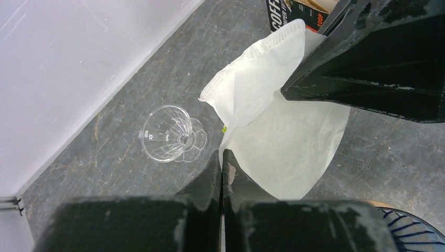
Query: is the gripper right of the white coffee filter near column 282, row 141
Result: nope
